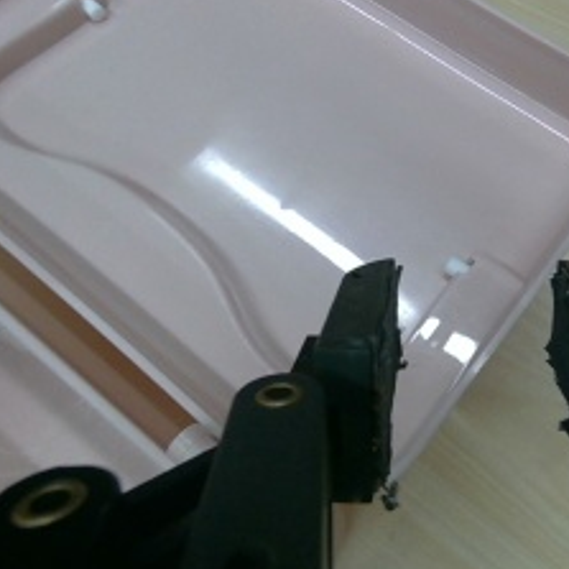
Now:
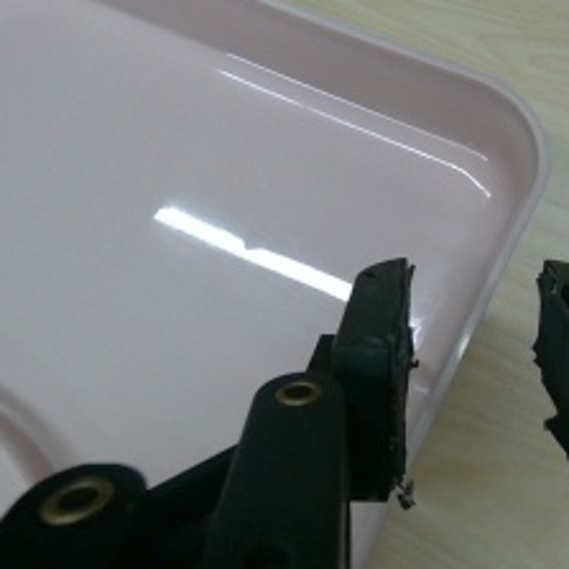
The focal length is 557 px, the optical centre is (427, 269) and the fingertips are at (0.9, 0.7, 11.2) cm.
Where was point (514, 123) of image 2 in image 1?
out of view
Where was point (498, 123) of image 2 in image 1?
out of view
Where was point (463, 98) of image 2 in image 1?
out of view
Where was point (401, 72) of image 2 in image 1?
[533, 56]
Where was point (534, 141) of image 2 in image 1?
out of view
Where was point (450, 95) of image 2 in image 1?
[568, 81]
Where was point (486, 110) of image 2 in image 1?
out of view
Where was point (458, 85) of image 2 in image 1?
out of view
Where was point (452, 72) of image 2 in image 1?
out of view
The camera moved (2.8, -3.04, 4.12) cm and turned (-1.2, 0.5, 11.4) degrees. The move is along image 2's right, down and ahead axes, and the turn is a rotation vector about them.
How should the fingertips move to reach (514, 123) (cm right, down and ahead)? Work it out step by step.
In image 1: out of view, so can't triangulate
Estimated depth ≈ 14.4 cm
Right of the camera = (x - centre x) × depth / focal length = (514 - 427) × 14.4 / 557 = 2.2 cm
Down from the camera = (y - centre y) × depth / focal length = (123 - 269) × 14.4 / 557 = -3.8 cm
From the fingertips = (right, down, depth) - fingertips = (2.2, -3.8, 14.4) - (0.9, 0.7, 11.2) = (1.3, -4.5, 3.2) cm
If I closed now, would that point be between the fingertips? no
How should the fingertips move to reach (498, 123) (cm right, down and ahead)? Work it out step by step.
In image 1: out of view, so can't triangulate
Estimated depth ≈ 14.9 cm
Right of the camera = (x - centre x) × depth / focal length = (498 - 427) × 14.9 / 557 = 1.9 cm
Down from the camera = (y - centre y) × depth / focal length = (123 - 269) × 14.9 / 557 = -3.9 cm
From the fingertips = (right, down, depth) - fingertips = (1.9, -3.9, 14.9) - (0.9, 0.7, 11.2) = (1.0, -4.6, 3.7) cm
If I closed now, would that point be between the fingertips? no
